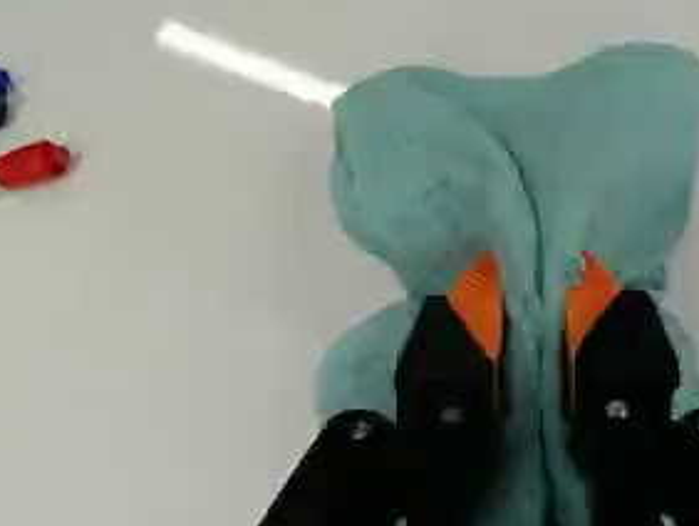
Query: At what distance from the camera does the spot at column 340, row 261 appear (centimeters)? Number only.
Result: 28.2
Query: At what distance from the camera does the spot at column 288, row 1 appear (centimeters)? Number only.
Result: 33.7
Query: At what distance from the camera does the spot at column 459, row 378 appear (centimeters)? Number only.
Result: 12.8
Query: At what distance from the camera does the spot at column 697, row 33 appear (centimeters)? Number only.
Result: 26.6
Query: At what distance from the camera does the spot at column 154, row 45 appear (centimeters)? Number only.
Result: 34.9
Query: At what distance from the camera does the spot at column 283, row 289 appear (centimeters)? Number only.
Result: 28.6
